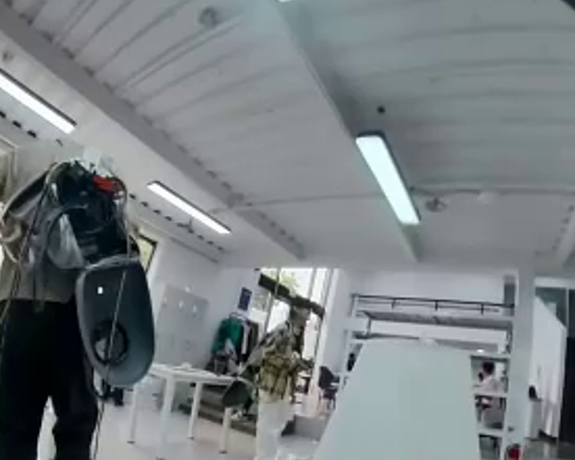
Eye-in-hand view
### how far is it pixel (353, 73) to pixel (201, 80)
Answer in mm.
1230

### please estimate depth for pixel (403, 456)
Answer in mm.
231

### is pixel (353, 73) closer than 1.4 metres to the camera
No

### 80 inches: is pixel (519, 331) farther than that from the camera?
Yes

